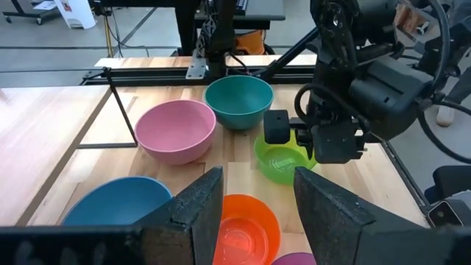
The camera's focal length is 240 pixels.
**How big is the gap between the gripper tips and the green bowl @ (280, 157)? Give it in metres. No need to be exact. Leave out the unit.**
0.37

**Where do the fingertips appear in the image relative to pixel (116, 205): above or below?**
above

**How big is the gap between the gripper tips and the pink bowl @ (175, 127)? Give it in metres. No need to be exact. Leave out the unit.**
0.42

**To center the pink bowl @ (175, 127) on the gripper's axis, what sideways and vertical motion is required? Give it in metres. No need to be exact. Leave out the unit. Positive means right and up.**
[-0.14, -0.10]

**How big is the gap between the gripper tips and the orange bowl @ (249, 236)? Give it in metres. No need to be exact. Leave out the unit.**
0.28

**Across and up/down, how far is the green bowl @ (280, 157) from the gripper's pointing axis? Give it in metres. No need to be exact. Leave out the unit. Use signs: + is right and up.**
[0.07, -0.15]

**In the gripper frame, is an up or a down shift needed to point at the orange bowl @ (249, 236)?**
down

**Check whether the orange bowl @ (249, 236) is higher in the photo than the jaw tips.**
no

